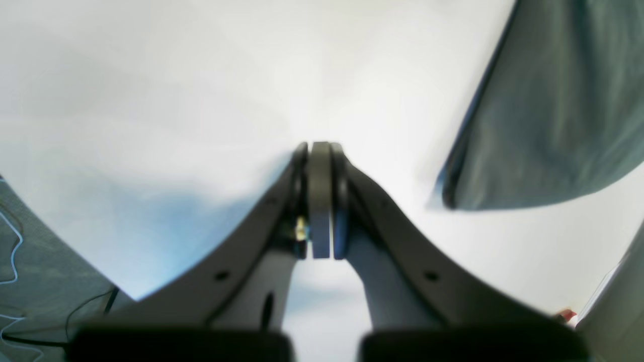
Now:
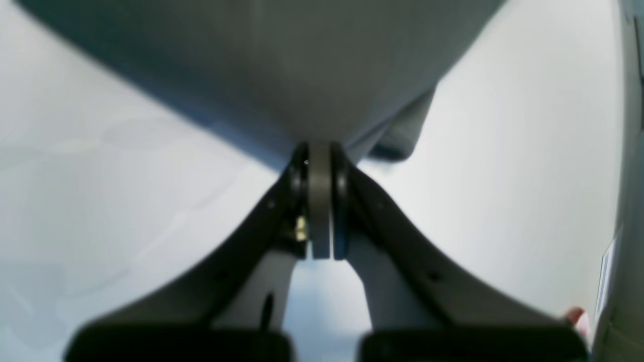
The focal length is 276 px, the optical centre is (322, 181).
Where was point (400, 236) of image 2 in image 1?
on the gripper
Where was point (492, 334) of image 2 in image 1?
on the gripper
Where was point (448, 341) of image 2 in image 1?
on the gripper
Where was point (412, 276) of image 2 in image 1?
on the gripper
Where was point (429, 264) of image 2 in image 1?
on the gripper
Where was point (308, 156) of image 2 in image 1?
on the gripper
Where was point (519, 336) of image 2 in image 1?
on the gripper
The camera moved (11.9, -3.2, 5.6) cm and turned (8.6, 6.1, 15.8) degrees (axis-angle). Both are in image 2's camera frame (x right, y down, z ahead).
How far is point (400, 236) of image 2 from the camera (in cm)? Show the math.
Match in image 1: it moves with the camera, so can't triangulate
Estimated depth: about 6.9 cm
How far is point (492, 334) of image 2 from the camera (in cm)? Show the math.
Match in image 1: it moves with the camera, so can't triangulate
Estimated depth: about 3.8 cm
